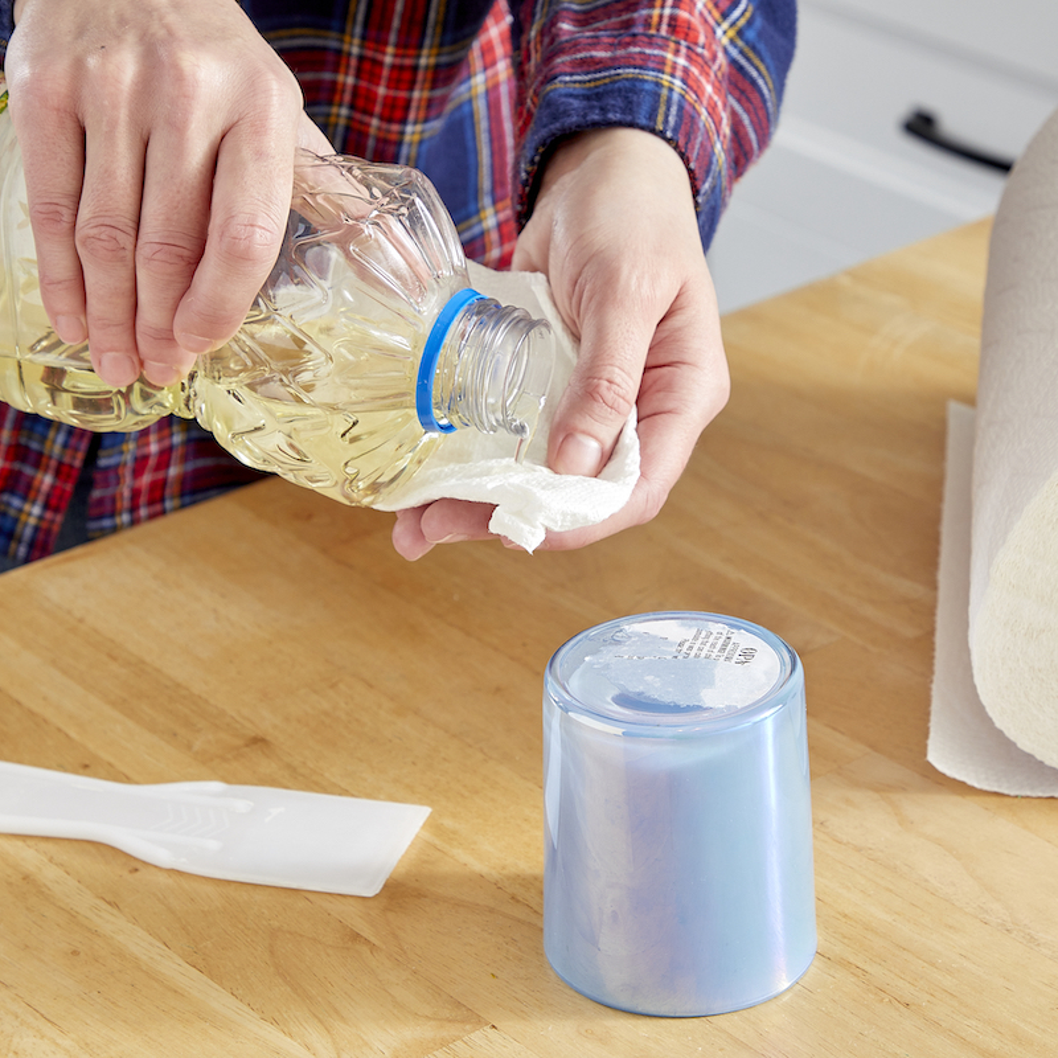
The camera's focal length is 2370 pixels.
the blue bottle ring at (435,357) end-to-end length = 4.2 centimetres
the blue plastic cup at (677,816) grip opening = 7.0 centimetres
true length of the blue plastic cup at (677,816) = 10.9 centimetres
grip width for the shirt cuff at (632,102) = 7.2 centimetres
